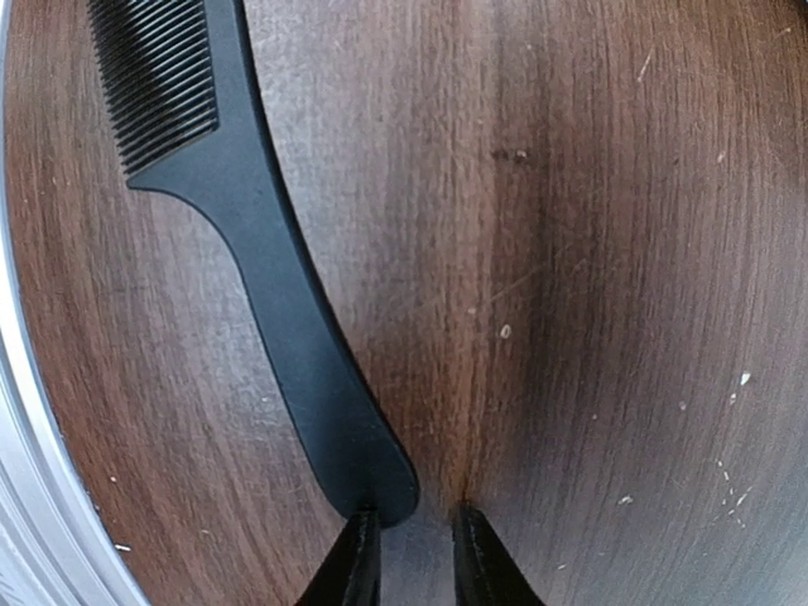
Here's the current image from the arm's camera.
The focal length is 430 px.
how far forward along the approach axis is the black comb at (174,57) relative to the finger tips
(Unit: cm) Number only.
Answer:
1.7
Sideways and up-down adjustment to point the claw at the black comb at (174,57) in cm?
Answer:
left by 4.8 / up by 10.4
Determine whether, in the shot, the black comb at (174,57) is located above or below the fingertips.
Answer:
above
